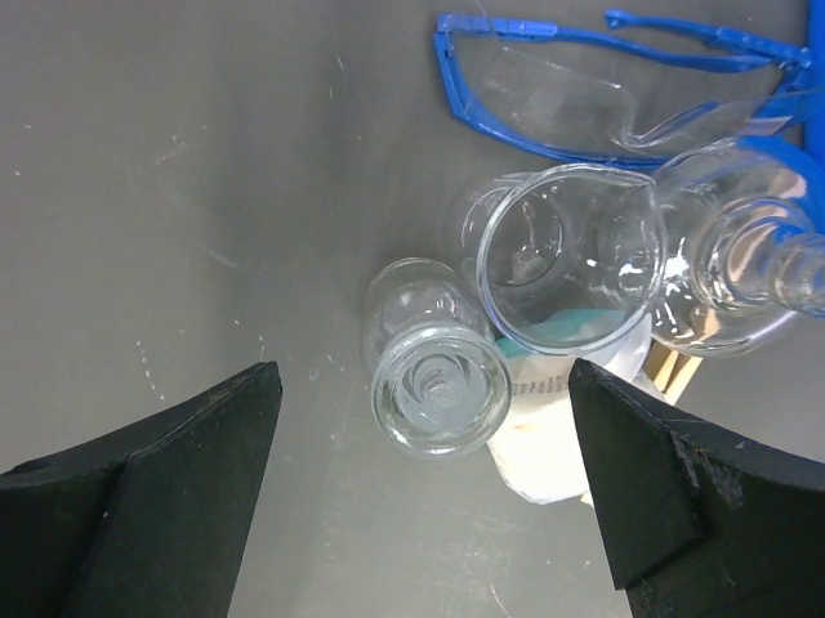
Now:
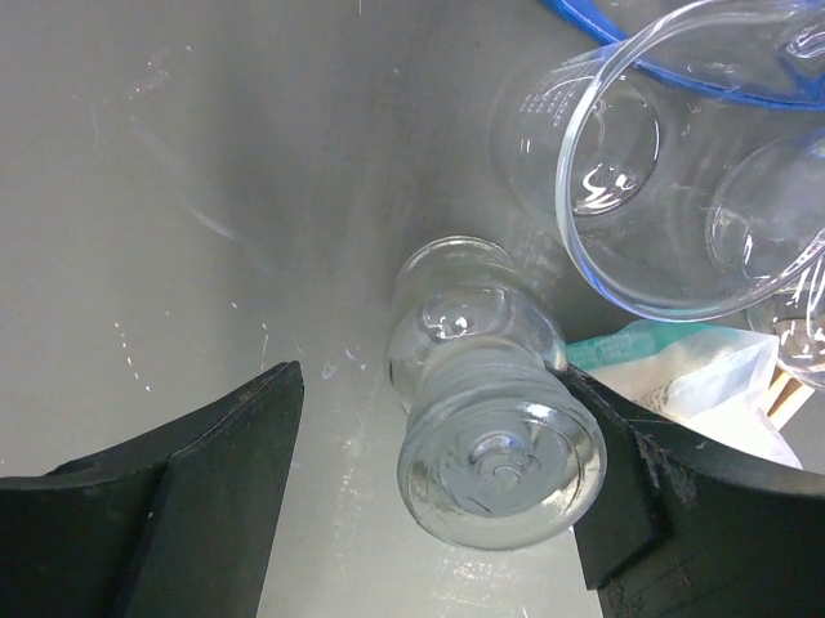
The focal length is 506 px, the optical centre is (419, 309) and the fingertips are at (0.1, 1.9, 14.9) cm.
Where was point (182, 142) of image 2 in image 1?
[197, 195]
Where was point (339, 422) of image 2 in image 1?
[324, 419]
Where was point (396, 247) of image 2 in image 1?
[366, 270]
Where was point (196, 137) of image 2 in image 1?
[208, 191]
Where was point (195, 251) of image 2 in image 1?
[205, 279]
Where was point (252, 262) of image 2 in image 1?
[251, 286]
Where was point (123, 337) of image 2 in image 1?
[142, 351]
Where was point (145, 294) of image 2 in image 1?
[162, 314]
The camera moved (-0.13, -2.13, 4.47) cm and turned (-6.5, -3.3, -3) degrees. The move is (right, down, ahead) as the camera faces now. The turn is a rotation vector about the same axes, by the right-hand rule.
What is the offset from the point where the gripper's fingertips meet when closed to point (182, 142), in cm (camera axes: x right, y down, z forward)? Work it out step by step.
Match in image 1: (197, 195)
Lens distortion: small
Corrected for the turn = (197, 195) rotated by (6.5, 3.3, 3) degrees = (232, 125)
Shift in x = 232 − 182 = 50 px
Pixels from centre = 232 − 419 = -187 px
Depth = (focal length × move right − pixels from centre × move ahead) ÷ shift = (506 × (-0.13) − (-187) × 4.47) ÷ 50 = (-65.78 − (-835.89)) ÷ 50 = 770.11 ÷ 50 = 15.4 cm
Right of the camera = (x − centre x) × depth ÷ focal length = (182 − 419) × 15.4 ÷ 506 = -7.2 cm
Down from the camera = (y − centre y) × depth ÷ focal length = (142 − 309) × 15.4 ÷ 506 = -5.1 cm
From the fingertips = (right, down, depth) − fingertips = (-7.2, -5.1, 15.4) − (0.1, 1.9, 14.9) = (-7.3, -7.0, 0.5) cm
Between the fingers? no
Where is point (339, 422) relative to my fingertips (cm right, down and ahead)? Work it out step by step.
Match in image 1: (324, 419)
Lens distortion: small
Corrected for the turn = (324, 419) rotated by (6.5, 3.3, 3) degrees = (351, 355)
Shift in y = 355 − 422 = -67 px
Pixels from centre = 355 − 309 = 46 px
Depth = (focal length × move down − pixels from centre × move ahead) ÷ shift = (506 × (-2.13) − 46 × 4.47) ÷ (-67) = (-1077.78 − 205.62) ÷ (-67) = -1283.4 ÷ (-67) = 19.2 cm
Right of the camera = (x − centre x) × depth ÷ focal length = (339 − 419) × 19.2 ÷ 506 = -3.0 cm
Down from the camera = (y − centre y) × depth ÷ focal length = (422 − 309) × 19.2 ÷ 506 = 4.3 cm
From the fingertips = (right, down, depth) − fingertips = (-3.0, 4.3, 19.2) − (0.1, 1.9, 14.9) = (-3.1, 2.4, 4.3) cm
Between the fingers? no
